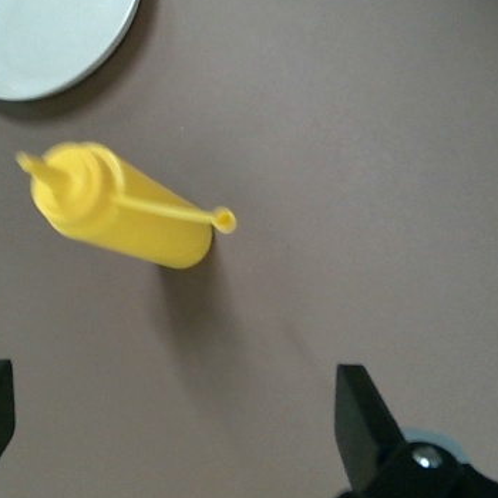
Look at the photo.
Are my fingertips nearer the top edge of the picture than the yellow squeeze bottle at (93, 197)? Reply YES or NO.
NO.
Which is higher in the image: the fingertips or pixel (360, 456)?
The fingertips are higher in the image.
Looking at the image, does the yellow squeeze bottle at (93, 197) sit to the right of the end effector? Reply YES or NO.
NO
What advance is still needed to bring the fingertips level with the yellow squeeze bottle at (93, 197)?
4.2 inches more.
